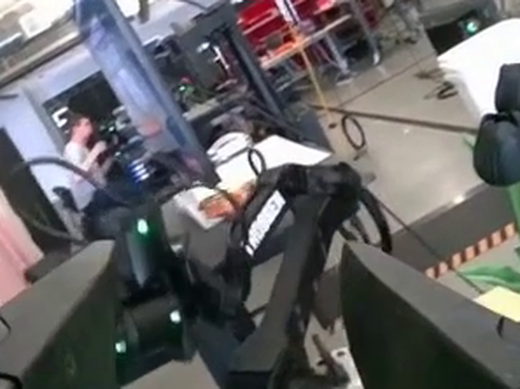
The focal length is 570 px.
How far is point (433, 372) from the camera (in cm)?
7.4
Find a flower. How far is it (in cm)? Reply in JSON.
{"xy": [505, 151], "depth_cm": 33.4}
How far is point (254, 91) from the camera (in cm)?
149.6
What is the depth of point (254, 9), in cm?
511.4
